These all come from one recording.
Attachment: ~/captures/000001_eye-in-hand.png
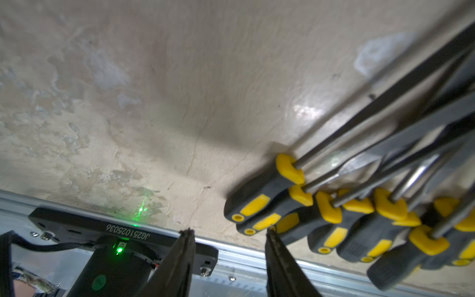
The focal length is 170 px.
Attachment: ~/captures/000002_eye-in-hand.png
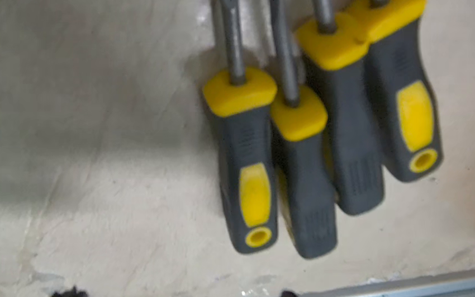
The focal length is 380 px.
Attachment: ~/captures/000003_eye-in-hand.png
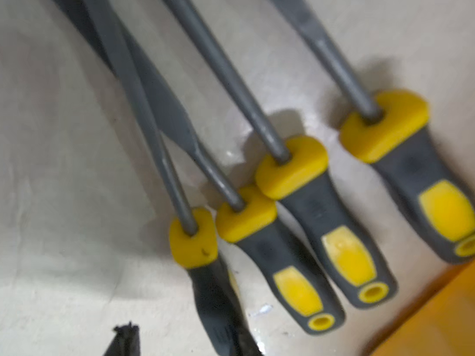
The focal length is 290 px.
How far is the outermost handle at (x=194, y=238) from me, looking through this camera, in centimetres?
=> 7.6 cm
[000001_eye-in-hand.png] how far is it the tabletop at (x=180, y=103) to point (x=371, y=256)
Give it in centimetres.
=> 16.1 cm
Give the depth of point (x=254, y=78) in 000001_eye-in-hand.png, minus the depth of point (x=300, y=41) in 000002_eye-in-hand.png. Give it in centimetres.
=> -2.1 cm
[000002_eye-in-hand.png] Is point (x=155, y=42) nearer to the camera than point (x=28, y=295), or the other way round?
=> point (x=155, y=42)
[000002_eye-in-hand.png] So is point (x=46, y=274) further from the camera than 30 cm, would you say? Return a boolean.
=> false
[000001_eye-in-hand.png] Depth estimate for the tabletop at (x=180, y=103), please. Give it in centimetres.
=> 8.0 cm
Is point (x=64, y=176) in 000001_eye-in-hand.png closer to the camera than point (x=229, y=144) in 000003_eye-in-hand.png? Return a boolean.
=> false
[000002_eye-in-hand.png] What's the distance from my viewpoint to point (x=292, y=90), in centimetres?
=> 9.3 cm
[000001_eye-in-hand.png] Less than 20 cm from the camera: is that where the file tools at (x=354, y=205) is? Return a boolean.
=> true
